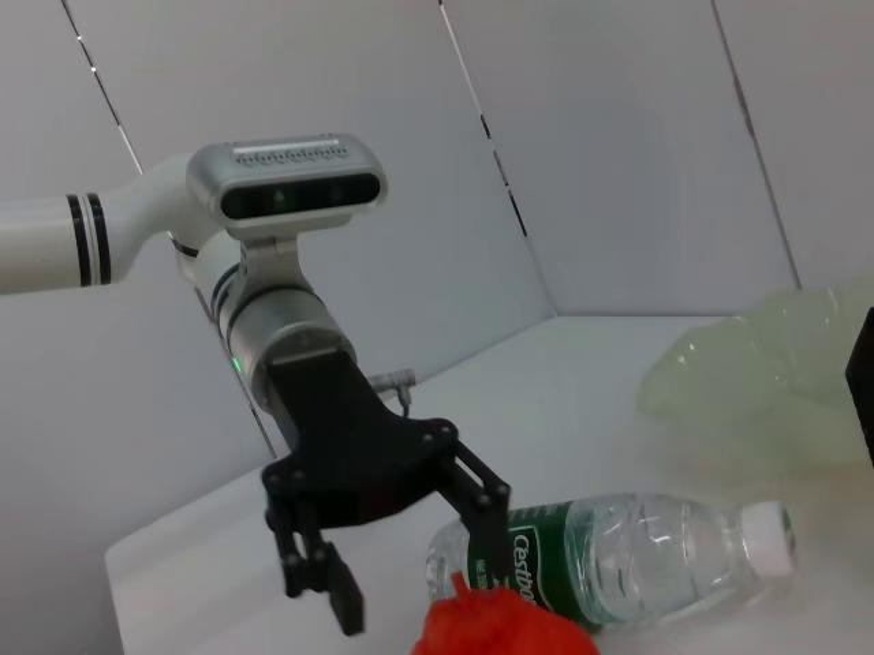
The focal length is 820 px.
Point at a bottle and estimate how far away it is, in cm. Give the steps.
Location: (642, 550)
Endpoints: (428, 591), (793, 532)
Size in the image = √((793 − 428)² + (591 − 532)²) = 370 px
Real size ≈ 18.4 cm
Depth = focal length × real size / size in the image = 820 × 18.4 / 370 = 40.8 cm
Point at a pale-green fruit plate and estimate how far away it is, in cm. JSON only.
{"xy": [765, 375], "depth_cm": 57.6}
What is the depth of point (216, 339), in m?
0.920
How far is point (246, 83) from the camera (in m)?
0.916
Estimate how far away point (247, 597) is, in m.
0.611
